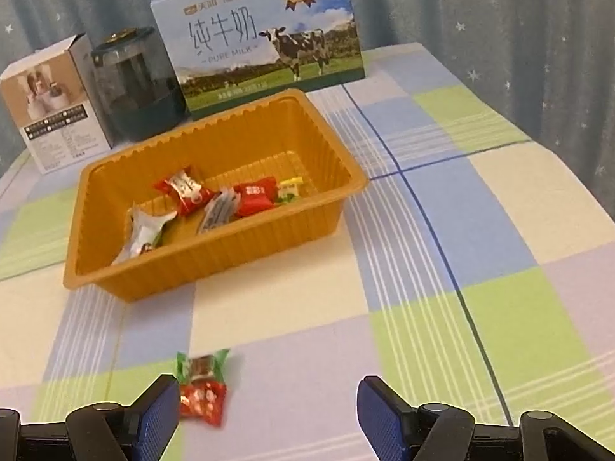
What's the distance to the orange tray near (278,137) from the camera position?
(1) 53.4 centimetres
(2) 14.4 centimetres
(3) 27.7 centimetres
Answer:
1
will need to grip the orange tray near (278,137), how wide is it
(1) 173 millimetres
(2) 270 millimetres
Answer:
2
